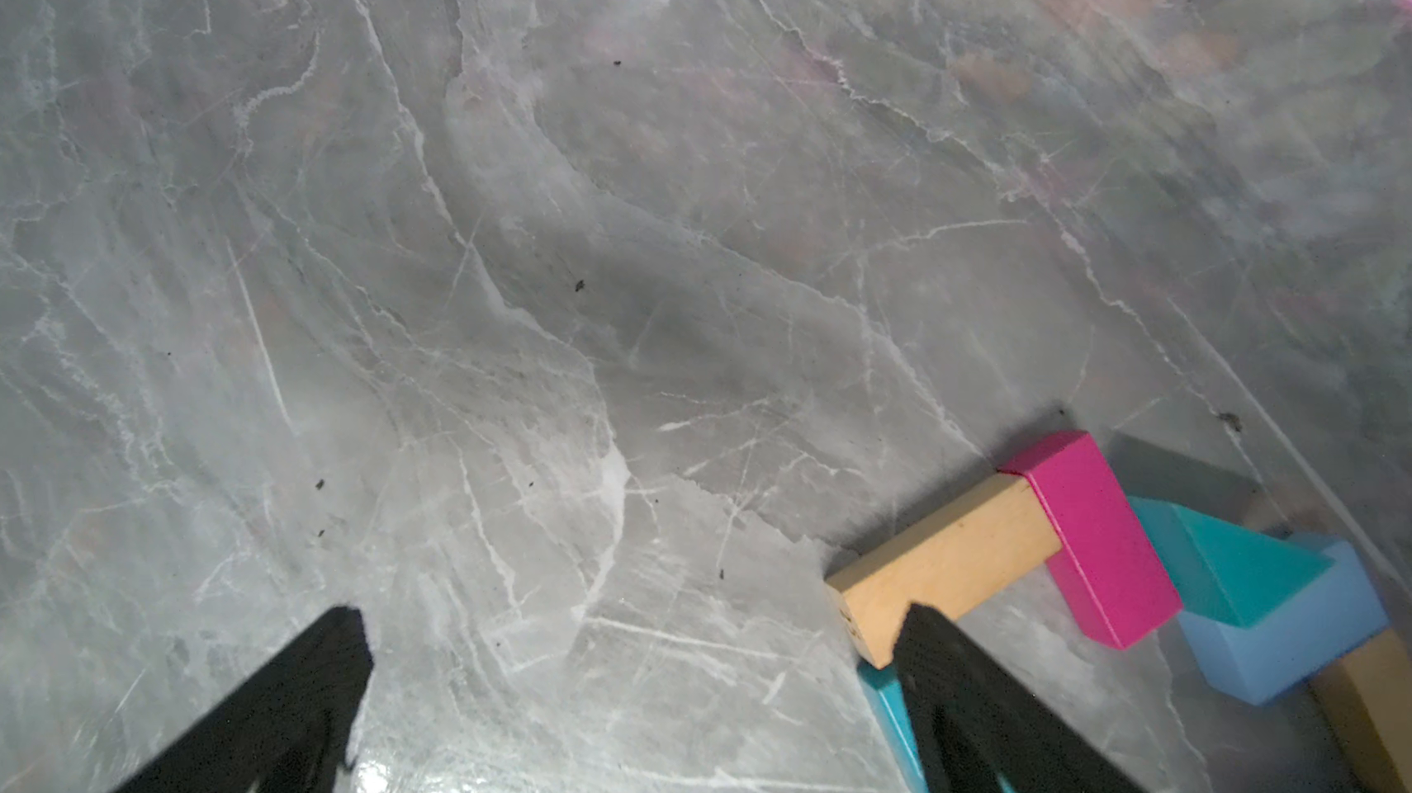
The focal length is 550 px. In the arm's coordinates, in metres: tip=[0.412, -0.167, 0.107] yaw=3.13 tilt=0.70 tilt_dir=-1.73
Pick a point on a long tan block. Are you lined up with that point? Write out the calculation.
Long tan block: pixel (967, 549)
Going straight down, the gripper lands at: (614, 544)
Error right in the image ≈ 0.116 m
Error up in the image ≈ -0.003 m
Image right, in the arm's axes = (cos(yaw), sin(yaw)) = (cos(3.13), sin(3.13)) = (-1.000, 0.012)
Image up, in the arm's axes = (-sin(yaw), cos(yaw)) = (-0.012, -1.000)
Move = error right * image right + error up * image up = 0.116 * (-1.000, 0.012) + (-0.003) * (-0.012, -1.000) = (-0.116, 0.004) m
Goal = tip + move = (0.412, -0.167) + (-0.116, 0.004) = (0.296, -0.163) m
Distance to move = sqrt((-0.116)^2 + 0.004^2) = 0.116 m
Lined up (within 0.02 m)? 0.116 >= 0.02, so no
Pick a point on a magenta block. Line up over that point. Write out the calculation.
Magenta block: pixel (1110, 573)
Going straight down, the gripper lands at: (614, 544)
Error right in the image ≈ 0.165 m
Error up in the image ≈ -0.010 m
Image right, in the arm's axes = (cos(yaw), sin(yaw)) = (cos(3.13), sin(3.13)) = (-1.000, 0.012)
Image up, in the arm's axes = (-sin(yaw), cos(yaw)) = (-0.012, -1.000)
Move = error right * image right + error up * image up = 0.165 * (-1.000, 0.012) + (-0.010) * (-0.012, -1.000) = (-0.165, 0.012) m
Goal = tip + move = (0.412, -0.167) + (-0.165, 0.012) = (0.247, -0.155) m
Distance to move = sqrt((-0.165)^2 + 0.012^2) = 0.165 m
Lined up already (within 0.02 m)? 0.165 >= 0.02, so no
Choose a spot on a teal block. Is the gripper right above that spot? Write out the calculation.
Teal block: pixel (1237, 570)
Going straight down, the gripper lands at: (614, 544)
Error right in the image ≈ 0.194 m
Error up in the image ≈ -0.007 m
Image right, in the arm's axes = (cos(yaw), sin(yaw)) = (cos(3.13), sin(3.13)) = (-1.000, 0.012)
Image up, in the arm's axes = (-sin(yaw), cos(yaw)) = (-0.012, -1.000)
Move = error right * image right + error up * image up = 0.194 * (-1.000, 0.012) + (-0.007) * (-0.012, -1.000) = (-0.194, 0.009) m
Goal = tip + move = (0.412, -0.167) + (-0.194, 0.009) = (0.218, -0.158) m
Distance to move = sqrt((-0.194)^2 + 0.009^2) = 0.194 m
Lined up (within 0.02 m)? 0.194 >= 0.02, so no
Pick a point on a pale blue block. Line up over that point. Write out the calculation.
Pale blue block: pixel (1258, 659)
Going straight down, the gripper lands at: (614, 544)
Error right in the image ≈ 0.212 m
Error up in the image ≈ -0.036 m
Image right, in the arm's axes = (cos(yaw), sin(yaw)) = (cos(3.13), sin(3.13)) = (-1.000, 0.012)
Image up, in the arm's axes = (-sin(yaw), cos(yaw)) = (-0.012, -1.000)
Move = error right * image right + error up * image up = 0.212 * (-1.000, 0.012) + (-0.036) * (-0.012, -1.000) = (-0.212, 0.039) m
Goal = tip + move = (0.412, -0.167) + (-0.212, 0.039) = (0.200, -0.128) m
Distance to move = sqrt((-0.212)^2 + 0.039^2) = 0.216 m
Lined up already (within 0.02 m)? 0.216 >= 0.02, so no
